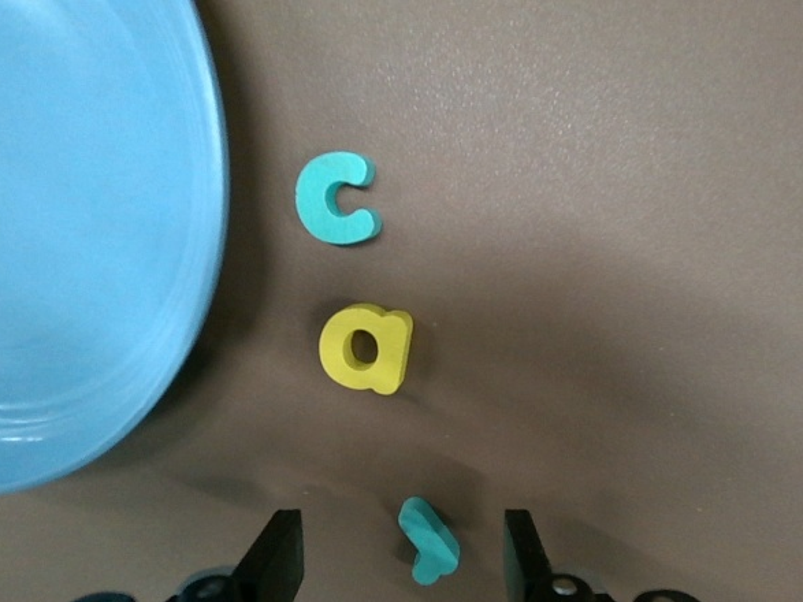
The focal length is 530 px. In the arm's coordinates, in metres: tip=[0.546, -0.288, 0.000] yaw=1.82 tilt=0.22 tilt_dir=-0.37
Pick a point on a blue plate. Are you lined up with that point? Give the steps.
Blue plate: at (110, 153)
Going straight down, the gripper lands at: (402, 533)
Gap right in the image ≈ -0.080 m
Gap up in the image ≈ 0.114 m
Image right, in the arm's axes = (cos(yaw), sin(yaw)) = (cos(1.82), sin(1.82)) = (-0.247, 0.969)
Image up, in the arm's axes = (-sin(yaw), cos(yaw)) = (-0.969, -0.247)
Move = gap right × image right + gap up × image up = -0.080 × (-0.247, 0.969) + 0.114 × (-0.969, -0.247) = (-0.091, -0.106) m
New position = tip + move = (0.546, -0.288) + (-0.091, -0.106) = (0.455, -0.394) m
Length of the move = √((-0.091)² + (-0.106)²) = 0.140 m
Lined up (within 0.02 m)? 0.140 ≥ 0.02, so no
